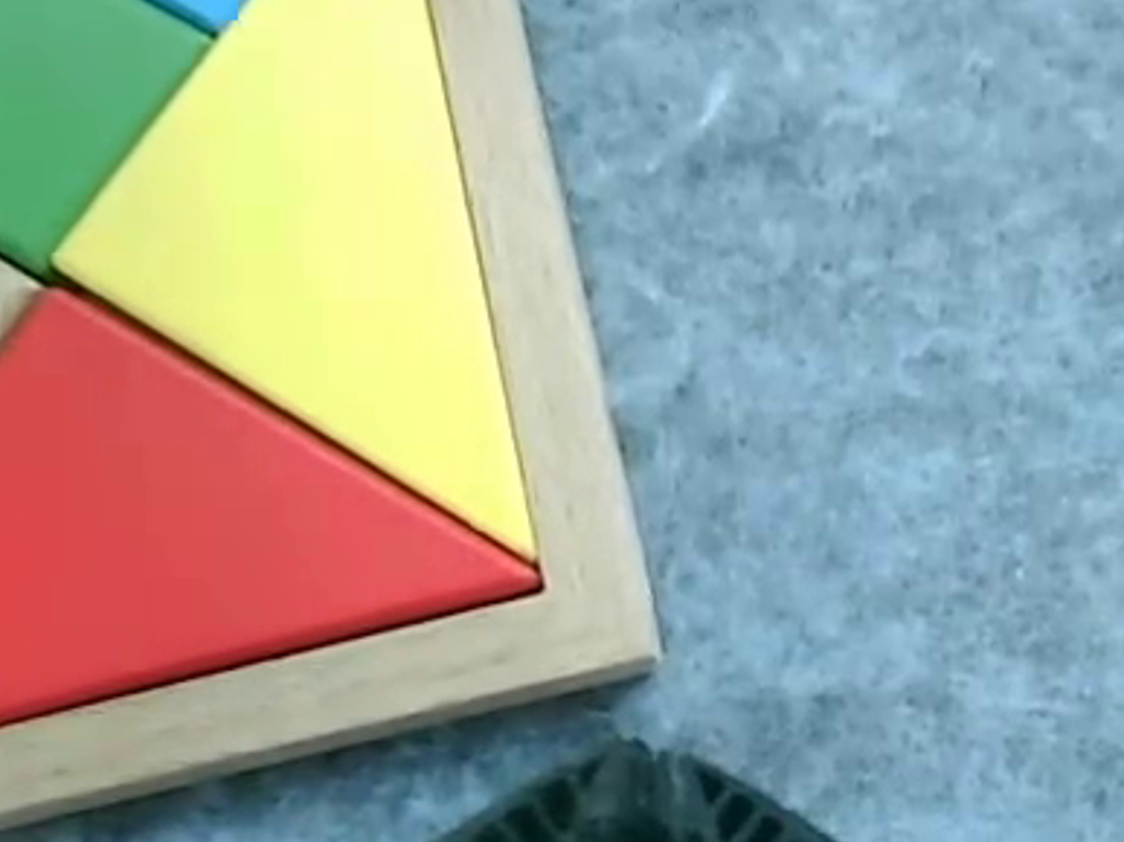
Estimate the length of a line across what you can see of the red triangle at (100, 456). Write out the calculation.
Real span ~ 4.6 cm
Opposite edges: (60, 292), (157, 684)
Apparent span = sqrt((157 - 60)**2 + (684 - 292)**2) = 404 px
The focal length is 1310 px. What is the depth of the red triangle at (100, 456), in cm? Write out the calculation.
Distance = focal length * real span / apparent span = 1310 * 4.6 / 404 = 14.9 cm
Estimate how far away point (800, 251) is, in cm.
15.3
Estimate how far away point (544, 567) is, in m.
0.138
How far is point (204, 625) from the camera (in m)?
0.138
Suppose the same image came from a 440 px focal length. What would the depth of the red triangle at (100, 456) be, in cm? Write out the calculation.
Distance = focal length * real span / apparent span = 440 * 4.6 / 404 = 5.0 cm
